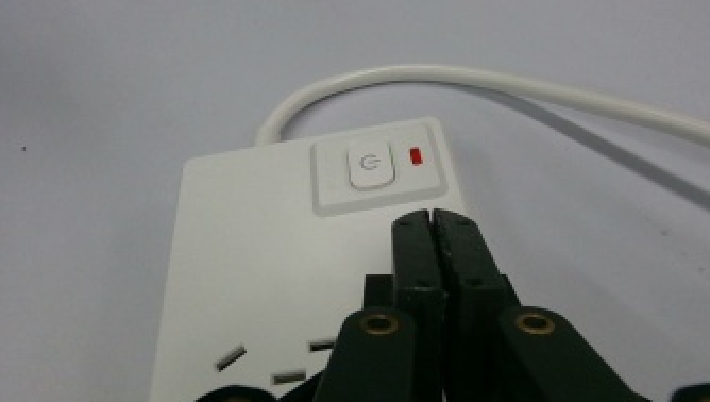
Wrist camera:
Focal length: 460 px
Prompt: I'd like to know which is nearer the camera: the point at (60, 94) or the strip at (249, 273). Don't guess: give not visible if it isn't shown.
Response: The strip at (249, 273) is in front.

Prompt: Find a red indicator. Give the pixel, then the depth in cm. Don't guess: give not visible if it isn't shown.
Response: (417, 156), 14 centimetres

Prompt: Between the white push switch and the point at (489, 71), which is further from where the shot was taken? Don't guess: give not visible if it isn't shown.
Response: It's the point at (489, 71).

